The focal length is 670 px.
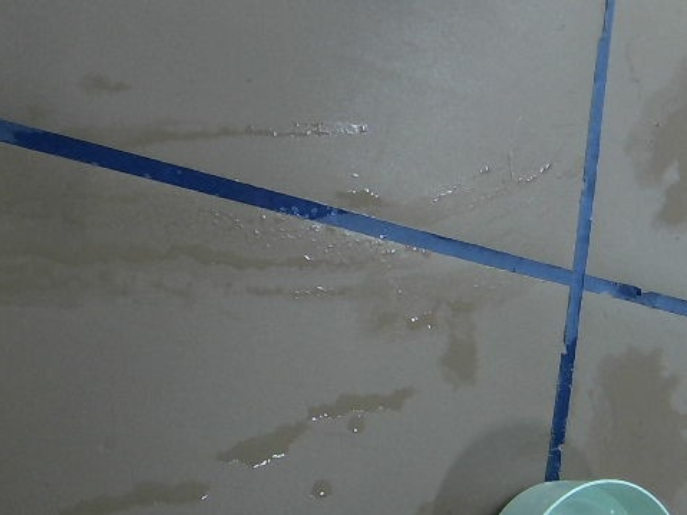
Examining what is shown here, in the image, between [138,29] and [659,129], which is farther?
[659,129]

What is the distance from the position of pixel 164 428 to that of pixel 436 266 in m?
0.172

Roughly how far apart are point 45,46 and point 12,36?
0.048 ft

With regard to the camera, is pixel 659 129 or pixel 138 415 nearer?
pixel 138 415

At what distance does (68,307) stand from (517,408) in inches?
10.05

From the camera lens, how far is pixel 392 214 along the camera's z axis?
373 mm

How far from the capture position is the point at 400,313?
370mm

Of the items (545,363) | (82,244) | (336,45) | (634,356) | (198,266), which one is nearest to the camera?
(82,244)

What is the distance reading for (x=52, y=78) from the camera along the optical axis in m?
0.308

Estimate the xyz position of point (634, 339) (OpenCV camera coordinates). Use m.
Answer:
(0.186, 0.052, 0.434)

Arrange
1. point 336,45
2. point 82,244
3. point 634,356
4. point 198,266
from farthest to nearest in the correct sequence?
point 634,356
point 336,45
point 198,266
point 82,244

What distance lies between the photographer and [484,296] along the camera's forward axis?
0.392 m

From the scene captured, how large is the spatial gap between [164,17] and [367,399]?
0.732ft

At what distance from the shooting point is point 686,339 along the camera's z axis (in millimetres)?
451

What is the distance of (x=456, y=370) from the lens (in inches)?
15.02

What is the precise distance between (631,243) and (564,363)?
0.310 ft

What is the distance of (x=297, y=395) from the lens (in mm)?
343

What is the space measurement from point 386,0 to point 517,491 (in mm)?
292

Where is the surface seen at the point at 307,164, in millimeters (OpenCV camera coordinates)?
(-19, -50, 355)

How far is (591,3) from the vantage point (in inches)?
17.41

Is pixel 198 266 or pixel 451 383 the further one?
pixel 451 383

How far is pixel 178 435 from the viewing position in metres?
0.318

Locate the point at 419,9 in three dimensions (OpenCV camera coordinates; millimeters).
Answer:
(44, -144, 391)
